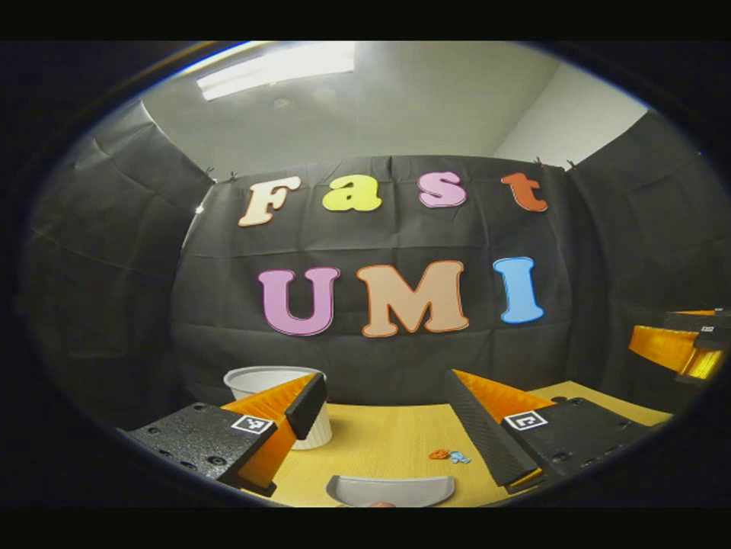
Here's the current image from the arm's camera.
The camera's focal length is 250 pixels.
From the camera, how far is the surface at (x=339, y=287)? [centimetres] 55.9 centimetres
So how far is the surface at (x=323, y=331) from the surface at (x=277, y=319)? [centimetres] 12.6 centimetres
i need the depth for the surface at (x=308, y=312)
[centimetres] 56.2 centimetres
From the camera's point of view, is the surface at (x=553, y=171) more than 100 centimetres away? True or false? false
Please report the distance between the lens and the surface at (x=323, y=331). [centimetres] 54.6 centimetres
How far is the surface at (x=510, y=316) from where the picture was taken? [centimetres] 48.8 centimetres
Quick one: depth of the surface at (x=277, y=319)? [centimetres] 56.8 centimetres
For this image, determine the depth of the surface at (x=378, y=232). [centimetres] 57.6 centimetres
